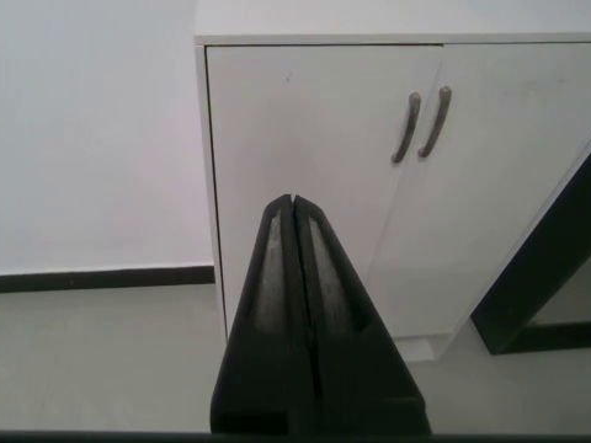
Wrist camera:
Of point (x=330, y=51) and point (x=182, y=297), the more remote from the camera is point (x=182, y=297).
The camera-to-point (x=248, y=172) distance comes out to 50.3 cm.
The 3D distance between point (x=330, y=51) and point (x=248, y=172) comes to 17.1 cm.
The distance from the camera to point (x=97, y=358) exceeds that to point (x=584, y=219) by 17.7 cm.
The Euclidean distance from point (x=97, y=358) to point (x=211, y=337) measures 27.3 cm.
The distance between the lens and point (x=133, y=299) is 103.6 cm.
